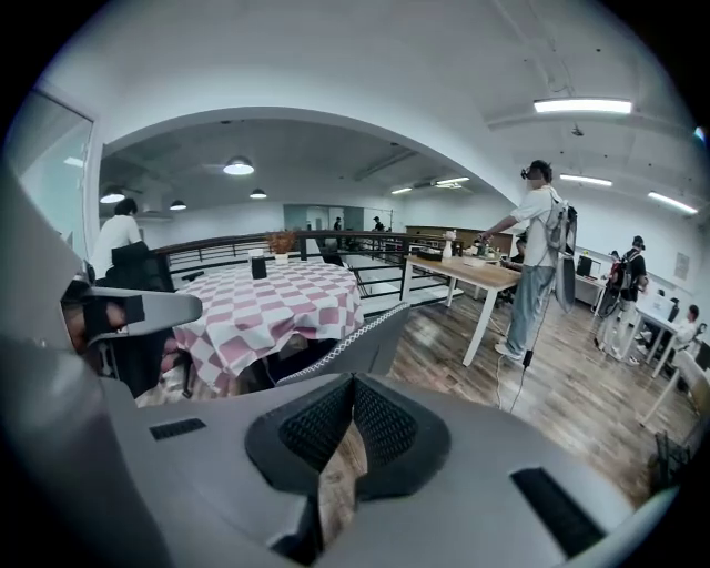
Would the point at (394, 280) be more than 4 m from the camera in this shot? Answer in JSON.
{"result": false}

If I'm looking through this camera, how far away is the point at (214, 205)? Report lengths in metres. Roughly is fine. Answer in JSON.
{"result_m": 4.2}

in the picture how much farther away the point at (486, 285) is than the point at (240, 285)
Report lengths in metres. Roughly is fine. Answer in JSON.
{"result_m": 0.3}

